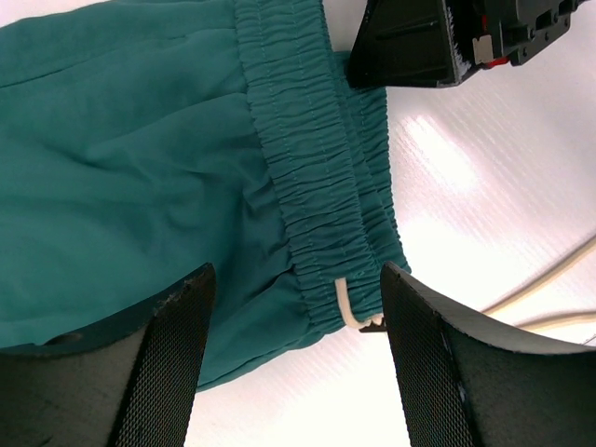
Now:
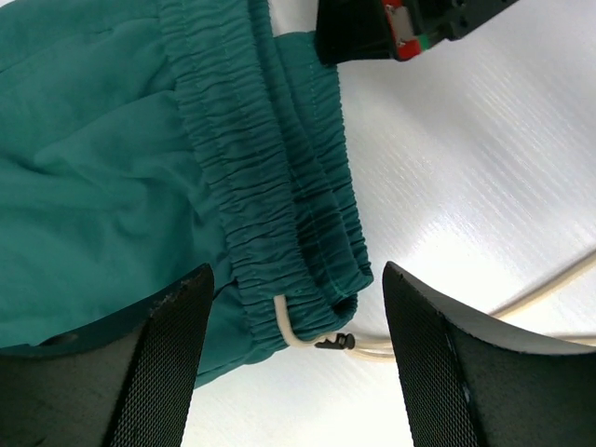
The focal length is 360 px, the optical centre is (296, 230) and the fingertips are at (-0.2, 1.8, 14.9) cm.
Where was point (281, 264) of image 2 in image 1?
[346, 249]
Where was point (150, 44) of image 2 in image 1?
[224, 51]
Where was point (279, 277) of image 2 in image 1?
[343, 262]
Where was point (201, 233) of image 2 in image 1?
[254, 225]
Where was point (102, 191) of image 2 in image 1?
[153, 186]
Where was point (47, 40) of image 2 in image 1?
[117, 43]
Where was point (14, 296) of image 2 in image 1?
[45, 291]
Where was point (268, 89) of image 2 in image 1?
[337, 96]
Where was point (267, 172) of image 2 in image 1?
[333, 168]
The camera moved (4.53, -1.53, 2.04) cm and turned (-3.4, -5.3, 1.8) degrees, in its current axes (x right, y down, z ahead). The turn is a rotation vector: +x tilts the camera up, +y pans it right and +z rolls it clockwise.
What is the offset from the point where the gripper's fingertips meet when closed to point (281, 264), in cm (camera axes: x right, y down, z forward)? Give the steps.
Match in image 1: (346, 249)
Lens distortion: small
Without the rotation = (346, 249) rotated by (3.4, 5.3, -1.8) degrees = (381, 226)
Shift in x = 381 - 281 = 100 px
Pixels from centre = 381 - 296 = 85 px
Depth = (focal length * move right - pixels from centre * move ahead) / shift = (360 * 4.53 - 85 * 2.04) / 100 = (1630.8 - 173.4) / 100 = 1457.4 / 100 = 14.6 cm
Right of the camera = (x - centre x) * depth / focal length = (281 - 296) * 14.6 / 360 = -0.6 cm
Down from the camera = (y - centre y) * depth / focal length = (264 - 230) * 14.6 / 360 = 1.4 cm
Offset = (right, down, depth) - fingertips = (-0.6, 1.4, 14.6) - (-0.2, 1.8, 14.9) = (-0.4, -0.4, -0.3) cm
Would the fingertips close on that exact spot? yes
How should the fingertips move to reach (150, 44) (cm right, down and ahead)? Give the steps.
Match in image 1: (224, 51)
Lens distortion: small
Without the rotation = (224, 51) rotated by (3.4, 5.3, -1.8) degrees = (250, 28)
Shift in x = 250 - 150 = 100 px
Pixels from centre = 250 - 296 = -46 px
Depth = (focal length * move right - pixels from centre * move ahead) / shift = (360 * 4.53 - (-46) * 2.04) / 100 = (1630.8 - (-93.84)) / 100 = 1724.64 / 100 = 17.2 cm
Right of the camera ~ -7.1 cm
Down from the camera ~ -9.1 cm
Offset = (right, down, depth) - fingertips = (-7.1, -9.1, 17.2) - (-0.2, 1.8, 14.9) = (-6.9, -10.9, 2.3) cm
Would the fingertips close on that exact spot? no
